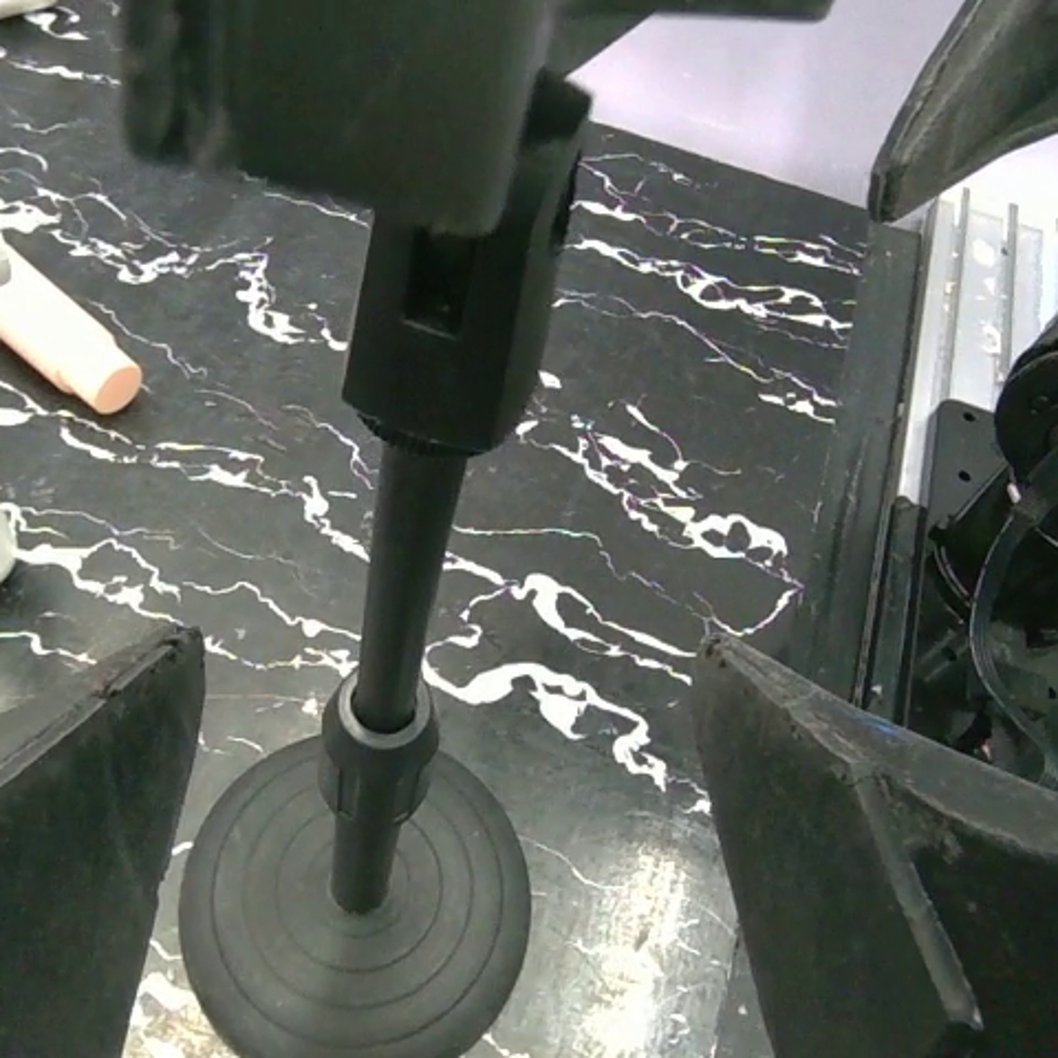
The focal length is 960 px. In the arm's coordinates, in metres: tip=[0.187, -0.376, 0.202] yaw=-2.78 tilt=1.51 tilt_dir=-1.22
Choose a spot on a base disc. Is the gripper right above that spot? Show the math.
Base disc: pixel (322, 981)
Spot straight below the gripper: (443, 651)
Gap right in the image: about -0.015 m
Gap up in the image: about -0.012 m
Image right, in the arm's axes = (cos(yaw), sin(yaw)) = (cos(-2.78), sin(-2.78)) = (-0.935, -0.354)
Image up, in the arm's axes = (-sin(yaw), cos(yaw)) = (0.354, -0.935)
Move = gap right * image right + gap up * image up = -0.015 * (-0.935, -0.354) + (-0.012) * (0.354, -0.935) = (0.010, 0.017) m
Target = tip + move = (0.187, -0.376) + (0.010, 0.017) = (0.197, -0.359) m
Distance to move = sqrt(0.010^2 + 0.017^2) = 0.01972 m
Lined up (within 0.02 m)? 0.01972 < 0.02, so yes
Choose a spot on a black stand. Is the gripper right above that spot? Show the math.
Black stand: pixel (355, 880)
Spot straight below the gripper: (443, 651)
Gap right in the image: about -0.009 m
Gap up in the image: about 0.001 m
Image right, in the arm's axes = (cos(yaw), sin(yaw)) = (cos(-2.78), sin(-2.78)) = (-0.935, -0.354)
Image up, in the arm's axes = (-sin(yaw), cos(yaw)) = (0.354, -0.935)
Move = gap right * image right + gap up * image up = -0.009 * (-0.935, -0.354) + 0.001 * (0.354, -0.935) = (0.009, 0.002) m
Target = tip + move = (0.187, -0.376) + (0.009, 0.002) = (0.196, -0.374) m
Distance to move = sqrt(0.009^2 + 0.002^2) = 0.009 m
Lined up (within 0.02 m)? 0.009 < 0.02, so yes
